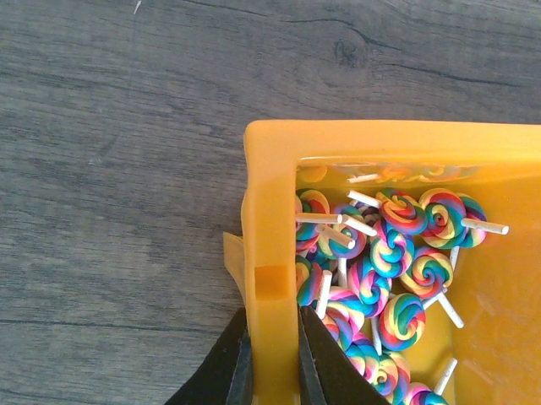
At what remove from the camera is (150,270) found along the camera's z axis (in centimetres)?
13.8

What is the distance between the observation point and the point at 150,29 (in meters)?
0.143

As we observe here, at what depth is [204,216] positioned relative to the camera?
0.471 ft

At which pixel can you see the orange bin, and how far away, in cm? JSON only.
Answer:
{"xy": [269, 169], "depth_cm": 6.9}

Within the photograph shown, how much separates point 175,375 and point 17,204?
0.307 feet

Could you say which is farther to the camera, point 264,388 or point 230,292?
point 230,292

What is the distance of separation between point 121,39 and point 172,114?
1.51 inches

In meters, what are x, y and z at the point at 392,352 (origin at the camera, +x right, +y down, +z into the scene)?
(0.053, 0.065, 0.146)

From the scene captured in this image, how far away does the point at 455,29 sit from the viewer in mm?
175

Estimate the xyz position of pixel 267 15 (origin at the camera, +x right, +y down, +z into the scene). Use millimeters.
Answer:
(-3, -89, 154)

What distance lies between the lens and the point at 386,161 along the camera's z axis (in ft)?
0.261

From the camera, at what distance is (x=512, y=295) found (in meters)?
0.130

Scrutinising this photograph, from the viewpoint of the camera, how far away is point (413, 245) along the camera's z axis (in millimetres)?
142

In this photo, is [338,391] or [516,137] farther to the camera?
[516,137]

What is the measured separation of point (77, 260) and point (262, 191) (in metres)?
0.103

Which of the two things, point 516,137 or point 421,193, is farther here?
point 421,193

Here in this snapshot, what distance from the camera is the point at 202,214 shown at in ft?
0.470

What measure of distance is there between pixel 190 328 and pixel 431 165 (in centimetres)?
11.2
